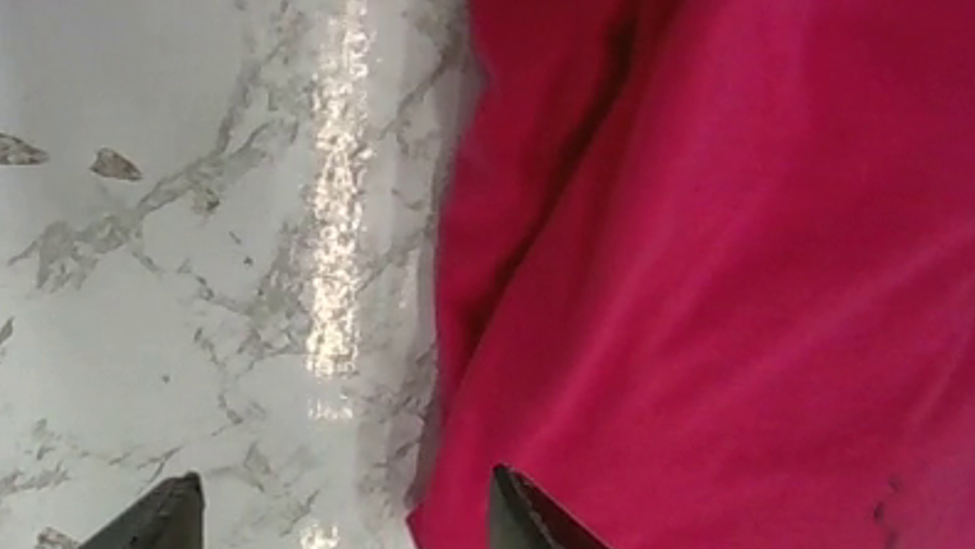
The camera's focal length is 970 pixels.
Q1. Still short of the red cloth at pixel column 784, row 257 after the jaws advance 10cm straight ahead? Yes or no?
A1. No

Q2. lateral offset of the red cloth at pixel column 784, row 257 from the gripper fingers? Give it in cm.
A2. Right by 8.9cm

